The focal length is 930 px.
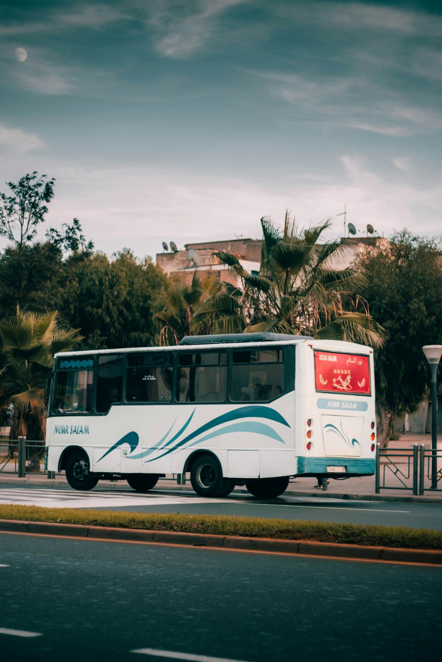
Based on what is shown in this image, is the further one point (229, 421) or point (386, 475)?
point (386, 475)

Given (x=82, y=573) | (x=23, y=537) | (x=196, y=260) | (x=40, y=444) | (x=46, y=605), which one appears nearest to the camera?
(x=46, y=605)

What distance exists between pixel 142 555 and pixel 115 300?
139ft

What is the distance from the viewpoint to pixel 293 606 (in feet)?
24.3

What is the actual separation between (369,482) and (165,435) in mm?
7115

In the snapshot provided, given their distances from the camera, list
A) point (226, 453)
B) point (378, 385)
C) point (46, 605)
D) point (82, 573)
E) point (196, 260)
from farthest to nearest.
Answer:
point (196, 260) > point (378, 385) > point (226, 453) > point (82, 573) > point (46, 605)

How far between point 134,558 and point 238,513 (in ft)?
17.7

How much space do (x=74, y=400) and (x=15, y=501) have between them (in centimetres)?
537

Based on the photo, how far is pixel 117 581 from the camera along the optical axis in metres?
8.52

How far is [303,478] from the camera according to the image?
27719 mm

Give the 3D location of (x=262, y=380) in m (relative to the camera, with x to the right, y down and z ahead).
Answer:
(0.85, 1.01, 18.91)

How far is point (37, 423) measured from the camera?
2819 centimetres

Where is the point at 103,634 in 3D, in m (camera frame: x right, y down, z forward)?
(-0.80, 2.08, 6.38)

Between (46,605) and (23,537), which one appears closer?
(46,605)

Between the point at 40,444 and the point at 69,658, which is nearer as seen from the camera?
the point at 69,658

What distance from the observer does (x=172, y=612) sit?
711 cm

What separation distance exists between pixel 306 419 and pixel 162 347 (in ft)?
13.0

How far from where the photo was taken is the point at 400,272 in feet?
132

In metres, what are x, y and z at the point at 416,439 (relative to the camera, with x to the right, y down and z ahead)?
(13.53, 7.54, 64.56)

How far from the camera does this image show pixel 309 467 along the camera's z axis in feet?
59.6

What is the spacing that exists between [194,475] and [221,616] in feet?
41.5

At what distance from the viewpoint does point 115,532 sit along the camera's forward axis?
11.8 m

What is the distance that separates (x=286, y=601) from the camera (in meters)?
7.61
